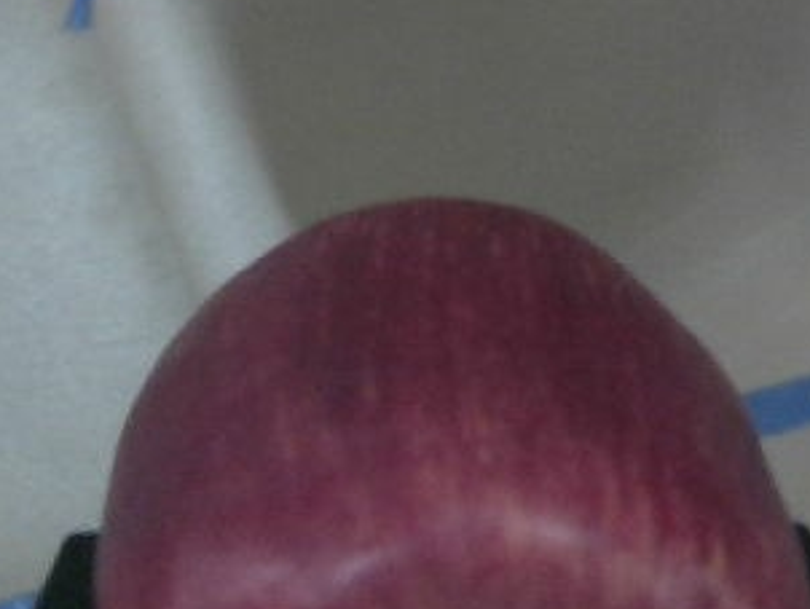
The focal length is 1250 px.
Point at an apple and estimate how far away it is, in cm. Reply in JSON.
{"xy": [449, 516], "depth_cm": 11.7}
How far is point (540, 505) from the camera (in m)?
0.117
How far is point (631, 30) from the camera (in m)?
0.190
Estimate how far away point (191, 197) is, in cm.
20.0
